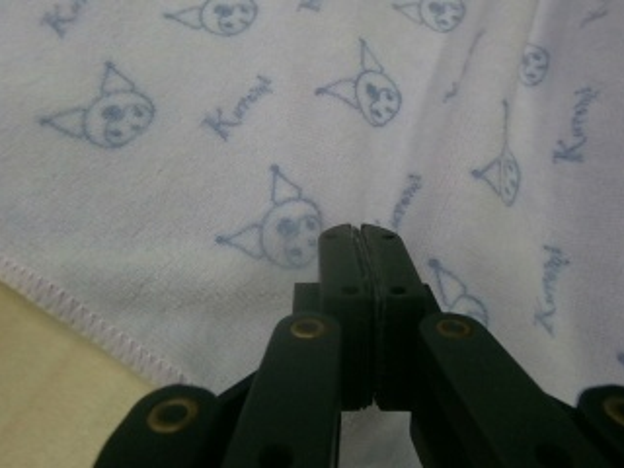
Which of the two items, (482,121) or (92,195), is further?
(482,121)

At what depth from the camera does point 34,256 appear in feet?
0.31

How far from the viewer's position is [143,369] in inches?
3.59

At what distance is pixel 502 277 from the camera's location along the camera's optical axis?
0.13 metres

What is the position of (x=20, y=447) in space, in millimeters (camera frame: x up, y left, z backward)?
(-51, 70, -102)

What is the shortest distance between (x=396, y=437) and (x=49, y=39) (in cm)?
14.6

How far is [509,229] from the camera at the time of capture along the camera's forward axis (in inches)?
5.79

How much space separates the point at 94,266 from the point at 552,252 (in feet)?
0.49

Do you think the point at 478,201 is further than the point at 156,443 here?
Yes

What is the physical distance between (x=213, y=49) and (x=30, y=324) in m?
0.10

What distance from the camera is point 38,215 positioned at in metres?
0.10

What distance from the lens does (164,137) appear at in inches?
4.81

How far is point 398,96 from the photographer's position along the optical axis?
162 millimetres

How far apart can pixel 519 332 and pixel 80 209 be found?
129 mm

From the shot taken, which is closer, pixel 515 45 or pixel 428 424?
pixel 428 424

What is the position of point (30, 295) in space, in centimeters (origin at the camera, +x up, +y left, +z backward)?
(-1.6, 7.3, -10.9)

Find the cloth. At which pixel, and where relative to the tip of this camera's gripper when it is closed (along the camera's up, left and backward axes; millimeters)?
(197,127), offset (39, 45, -14)

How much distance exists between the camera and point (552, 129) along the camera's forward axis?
0.575 feet
